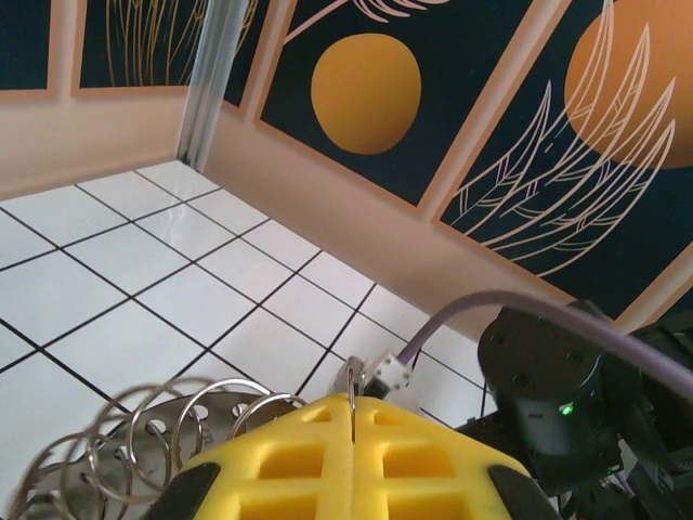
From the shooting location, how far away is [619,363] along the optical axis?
0.207 metres

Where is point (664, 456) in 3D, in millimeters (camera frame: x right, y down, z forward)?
(152, 92, 201)

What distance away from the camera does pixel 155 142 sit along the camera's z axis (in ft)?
2.337

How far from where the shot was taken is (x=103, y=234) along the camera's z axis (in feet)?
1.661

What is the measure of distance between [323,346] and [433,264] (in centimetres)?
29.0

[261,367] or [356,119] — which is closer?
[261,367]

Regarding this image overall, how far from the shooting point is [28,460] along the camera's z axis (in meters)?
0.294

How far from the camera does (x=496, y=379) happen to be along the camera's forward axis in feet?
0.705

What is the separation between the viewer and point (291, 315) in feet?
1.739

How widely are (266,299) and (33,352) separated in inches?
9.65

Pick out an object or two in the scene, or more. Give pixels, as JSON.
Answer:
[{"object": "keyring", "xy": [162, 429]}]

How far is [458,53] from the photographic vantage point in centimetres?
59.5

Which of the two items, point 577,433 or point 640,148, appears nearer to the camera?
point 577,433

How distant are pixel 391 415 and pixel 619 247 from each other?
2.167 ft

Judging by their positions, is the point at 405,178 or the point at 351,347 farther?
the point at 405,178

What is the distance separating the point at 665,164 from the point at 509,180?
0.193 m

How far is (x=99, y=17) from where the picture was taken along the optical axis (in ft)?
1.661

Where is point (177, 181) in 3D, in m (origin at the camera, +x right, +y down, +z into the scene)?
(-0.263, -0.127, 0.672)
